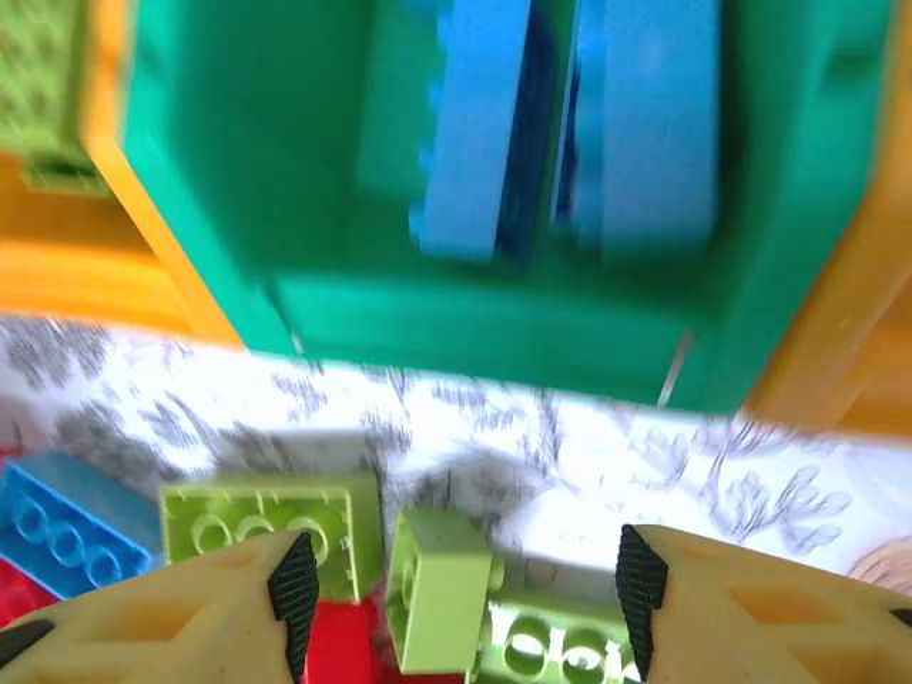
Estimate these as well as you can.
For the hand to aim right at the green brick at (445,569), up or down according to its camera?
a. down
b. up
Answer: a. down
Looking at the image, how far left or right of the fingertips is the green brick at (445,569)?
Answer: Left by 0.5 cm
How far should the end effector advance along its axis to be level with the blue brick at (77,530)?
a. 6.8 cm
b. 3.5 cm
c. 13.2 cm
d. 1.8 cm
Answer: a. 6.8 cm
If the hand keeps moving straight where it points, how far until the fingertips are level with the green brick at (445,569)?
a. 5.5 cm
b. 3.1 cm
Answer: b. 3.1 cm
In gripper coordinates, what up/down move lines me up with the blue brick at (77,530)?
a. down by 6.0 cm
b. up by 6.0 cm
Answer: a. down by 6.0 cm
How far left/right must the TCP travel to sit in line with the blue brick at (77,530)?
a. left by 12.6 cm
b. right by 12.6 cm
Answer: a. left by 12.6 cm
